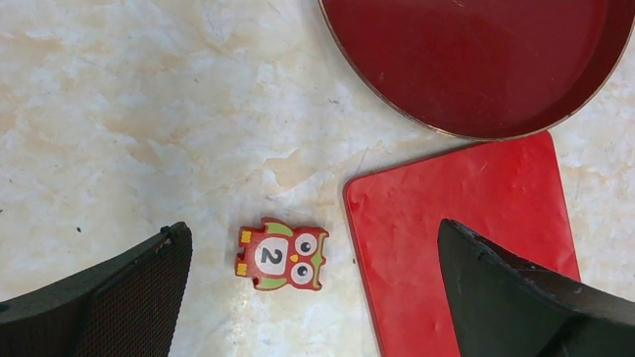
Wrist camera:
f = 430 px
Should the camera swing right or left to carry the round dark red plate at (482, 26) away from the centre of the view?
left
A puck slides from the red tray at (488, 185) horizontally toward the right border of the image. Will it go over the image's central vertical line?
no
